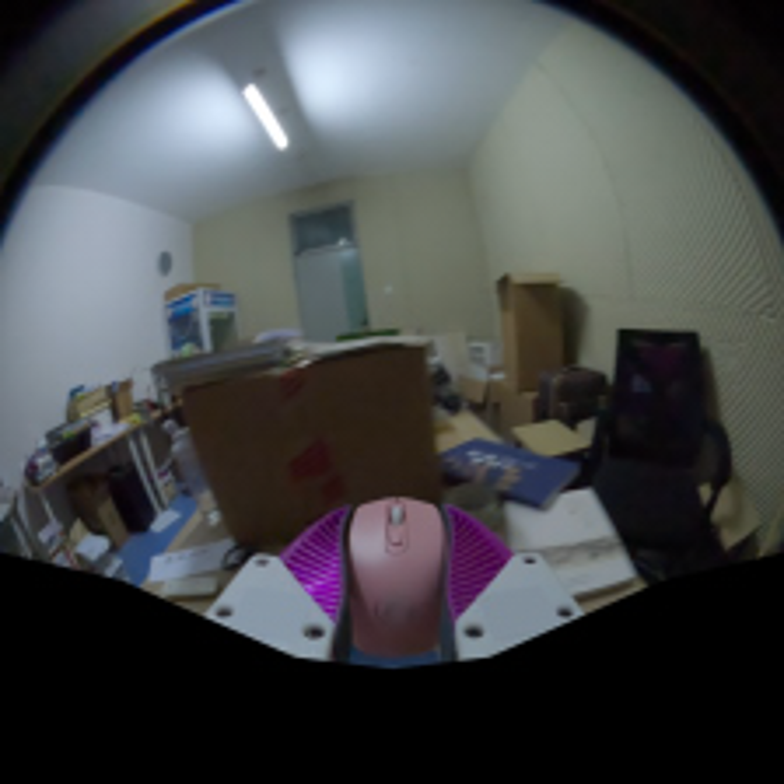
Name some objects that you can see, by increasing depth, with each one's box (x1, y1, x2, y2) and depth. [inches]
1. open white book: [504, 490, 637, 598]; 14.4 in
2. white paper sheet: [504, 490, 616, 550]; 15.9 in
3. white paper sheet: [147, 539, 234, 581]; 17.0 in
4. large cardboard box: [182, 346, 441, 550]; 17.8 in
5. dark blue book: [441, 438, 578, 508]; 22.1 in
6. black bag: [536, 368, 609, 427]; 60.0 in
7. white paper sheet: [150, 511, 178, 532]; 64.1 in
8. tall cardboard box: [497, 273, 564, 392]; 72.7 in

